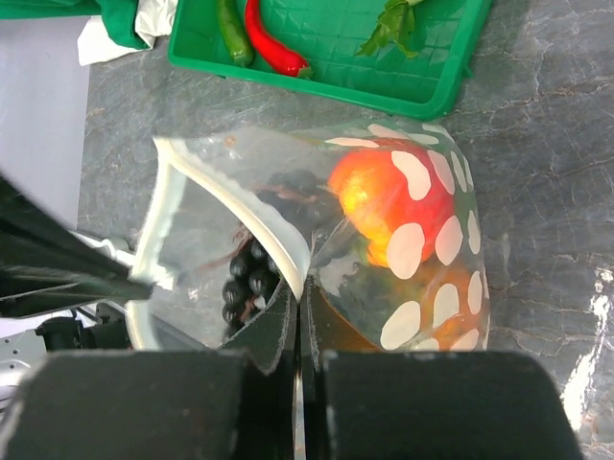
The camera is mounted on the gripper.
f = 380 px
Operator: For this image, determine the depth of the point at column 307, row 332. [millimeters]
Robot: 91 mm.
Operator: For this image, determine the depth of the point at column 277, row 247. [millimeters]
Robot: 125 mm.
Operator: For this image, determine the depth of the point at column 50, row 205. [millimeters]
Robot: 786 mm.
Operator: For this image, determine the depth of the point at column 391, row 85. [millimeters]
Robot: 365 mm.
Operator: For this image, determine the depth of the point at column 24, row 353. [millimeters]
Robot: 485 mm.
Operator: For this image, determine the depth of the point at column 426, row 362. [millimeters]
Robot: 34 mm.
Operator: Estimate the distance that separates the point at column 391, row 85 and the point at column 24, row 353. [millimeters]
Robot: 557 mm.
